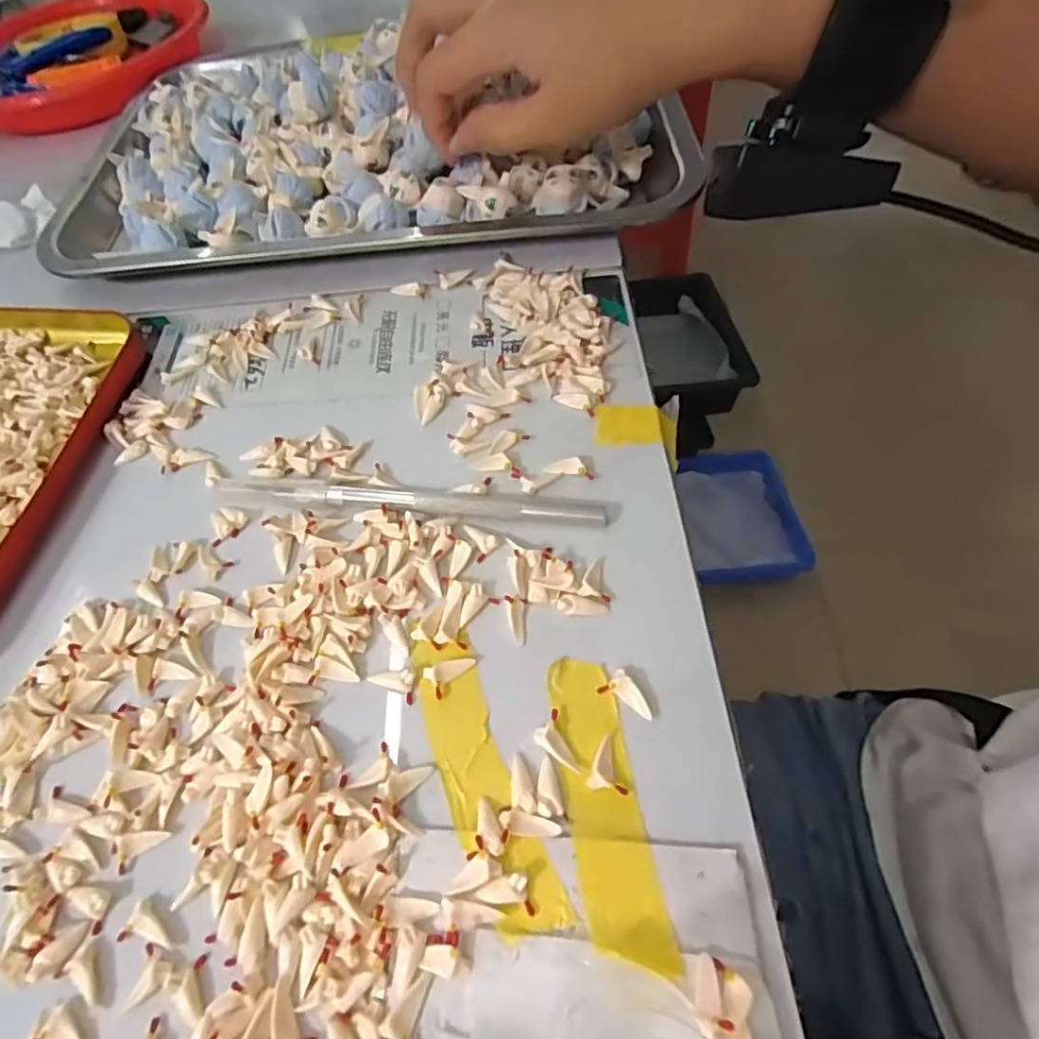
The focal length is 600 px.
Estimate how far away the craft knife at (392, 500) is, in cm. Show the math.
Opposite edges: (216, 485), (615, 515)
True span across the view ≈ 15.1 cm
Span in pixels = √((615 - 216)² + (515 - 485)²) = 400 px
Depth = focal length · true span / span in pixels = 600 · 15.1 / 400 = 22.6 cm
